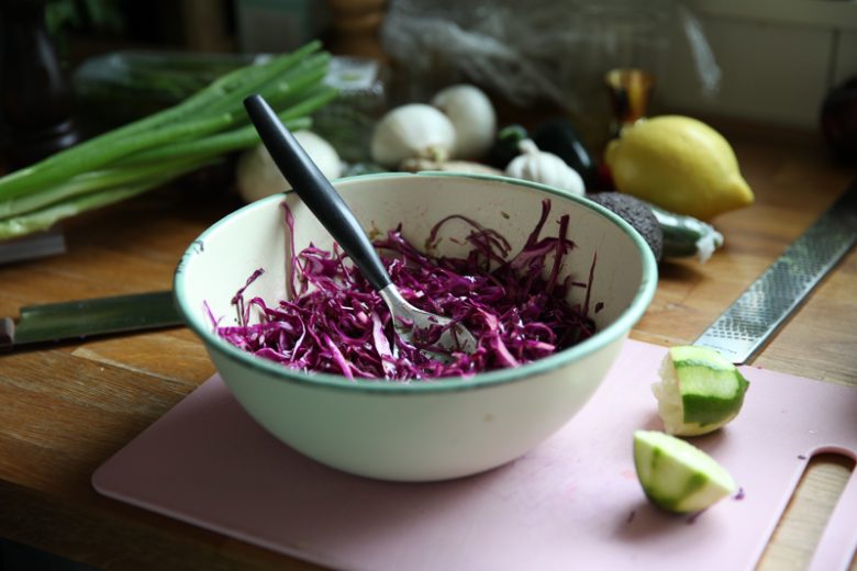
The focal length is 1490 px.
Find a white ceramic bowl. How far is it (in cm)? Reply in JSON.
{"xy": [415, 407], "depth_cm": 67.1}
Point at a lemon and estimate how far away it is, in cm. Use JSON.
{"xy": [678, 167], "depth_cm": 101.0}
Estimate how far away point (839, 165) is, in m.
1.164
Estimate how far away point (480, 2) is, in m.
1.299
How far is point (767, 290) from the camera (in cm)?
94.9
